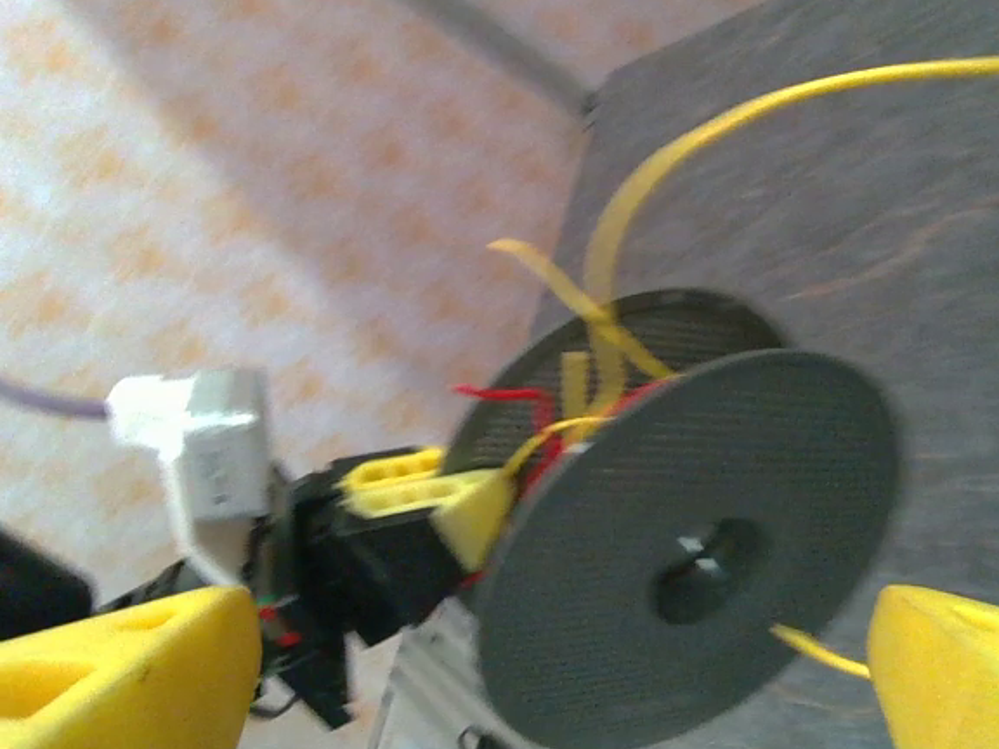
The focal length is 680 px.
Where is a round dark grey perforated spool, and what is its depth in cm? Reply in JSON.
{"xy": [769, 439], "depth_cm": 24.5}
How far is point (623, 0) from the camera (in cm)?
72.7
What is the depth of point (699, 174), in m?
0.658
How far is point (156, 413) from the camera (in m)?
0.229
